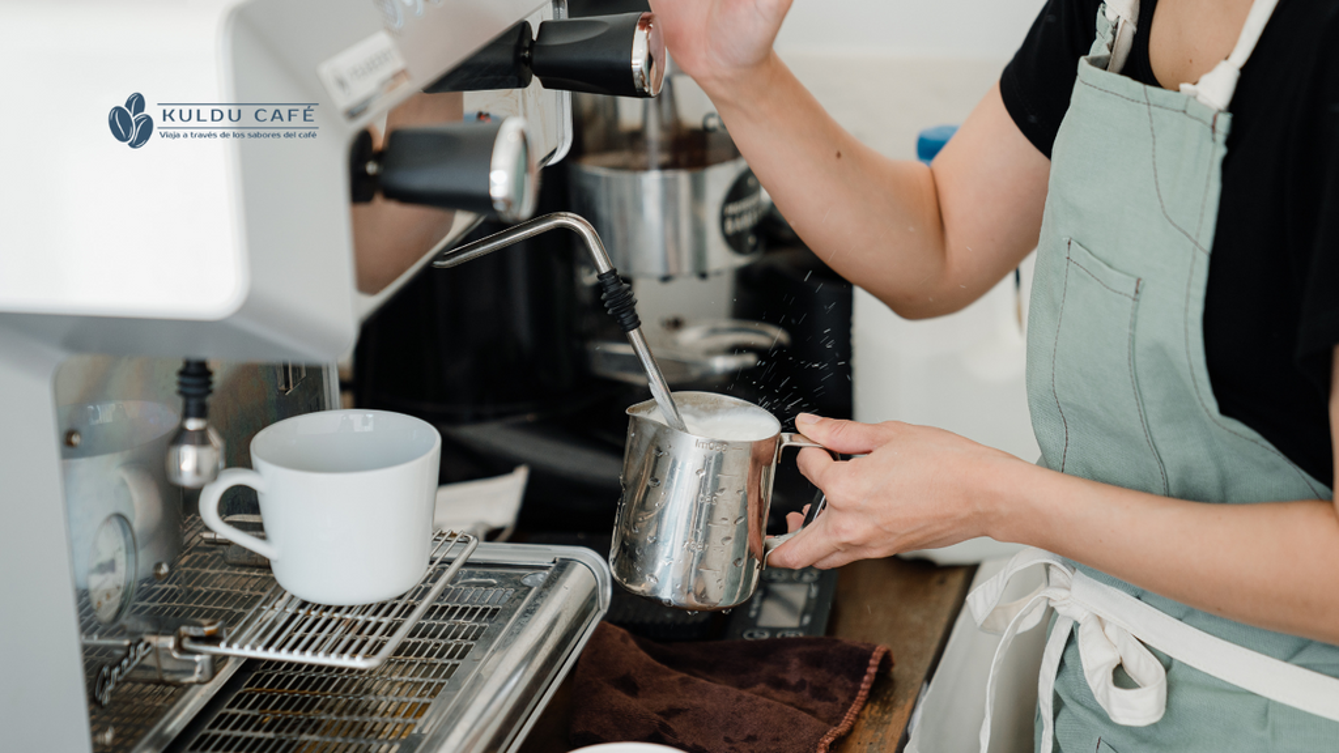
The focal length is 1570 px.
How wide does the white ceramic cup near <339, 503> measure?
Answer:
approximately 9.6 centimeters
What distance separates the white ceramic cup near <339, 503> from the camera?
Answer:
approximately 76.2 centimeters
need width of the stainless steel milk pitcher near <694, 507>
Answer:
approximately 10.3 centimeters
